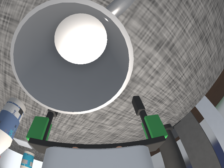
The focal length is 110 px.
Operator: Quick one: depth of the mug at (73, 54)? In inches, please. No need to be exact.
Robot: 6 inches from the camera.
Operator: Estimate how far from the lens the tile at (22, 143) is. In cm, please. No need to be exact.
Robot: About 31 centimetres.
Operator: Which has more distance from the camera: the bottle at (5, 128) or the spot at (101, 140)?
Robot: It's the spot at (101, 140).
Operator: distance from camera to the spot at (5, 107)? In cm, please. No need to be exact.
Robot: 14 centimetres from the camera.
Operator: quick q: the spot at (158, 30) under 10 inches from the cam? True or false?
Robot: True
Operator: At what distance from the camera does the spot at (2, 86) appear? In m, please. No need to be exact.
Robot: 0.15 metres from the camera.
